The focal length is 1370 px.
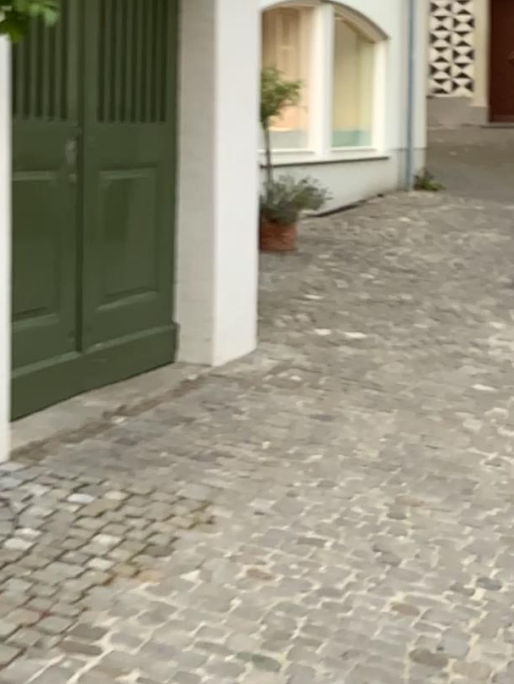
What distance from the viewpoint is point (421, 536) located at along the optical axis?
4.20 meters

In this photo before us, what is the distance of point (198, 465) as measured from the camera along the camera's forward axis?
15.5 ft

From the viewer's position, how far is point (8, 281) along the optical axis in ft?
14.8

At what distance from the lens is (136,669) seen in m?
3.26

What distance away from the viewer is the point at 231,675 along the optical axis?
325 centimetres

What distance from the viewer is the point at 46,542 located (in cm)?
396

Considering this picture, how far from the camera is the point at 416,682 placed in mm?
3275

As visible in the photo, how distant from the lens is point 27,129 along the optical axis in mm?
4658

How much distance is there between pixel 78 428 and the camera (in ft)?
16.5
